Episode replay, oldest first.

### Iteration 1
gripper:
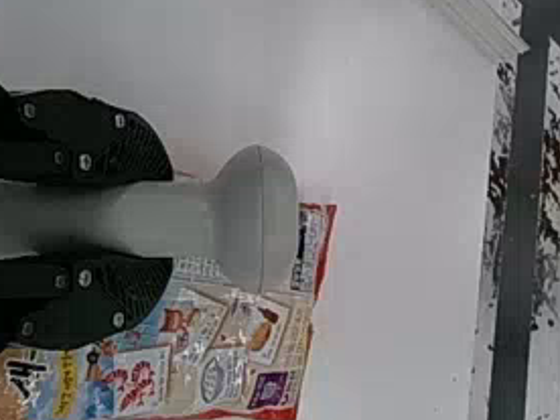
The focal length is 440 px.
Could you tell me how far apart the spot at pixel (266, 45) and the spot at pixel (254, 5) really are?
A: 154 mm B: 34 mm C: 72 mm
B
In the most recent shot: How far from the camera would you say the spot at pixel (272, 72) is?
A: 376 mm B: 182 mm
A
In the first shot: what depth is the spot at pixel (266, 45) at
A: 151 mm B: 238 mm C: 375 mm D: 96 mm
C

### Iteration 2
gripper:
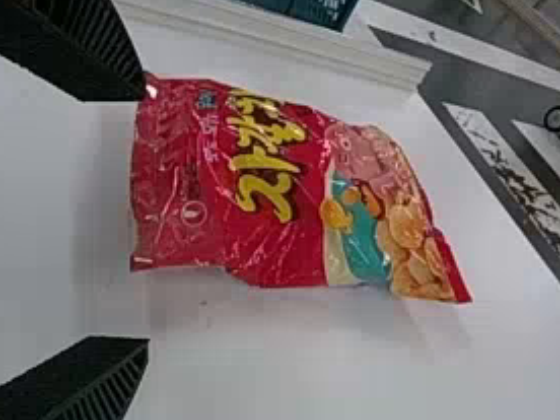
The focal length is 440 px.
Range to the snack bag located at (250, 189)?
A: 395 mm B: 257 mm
B
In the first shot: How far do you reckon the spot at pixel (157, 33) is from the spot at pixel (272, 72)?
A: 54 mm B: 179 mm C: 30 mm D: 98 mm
D
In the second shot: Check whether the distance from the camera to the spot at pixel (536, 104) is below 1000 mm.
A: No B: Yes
A
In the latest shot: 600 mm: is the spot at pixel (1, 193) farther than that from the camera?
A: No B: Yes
A
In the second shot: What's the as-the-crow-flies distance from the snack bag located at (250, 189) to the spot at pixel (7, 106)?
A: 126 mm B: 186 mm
B
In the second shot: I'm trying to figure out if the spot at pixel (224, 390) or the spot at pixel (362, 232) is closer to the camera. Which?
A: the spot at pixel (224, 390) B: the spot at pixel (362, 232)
A
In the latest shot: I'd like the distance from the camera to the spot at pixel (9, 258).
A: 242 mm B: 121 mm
A
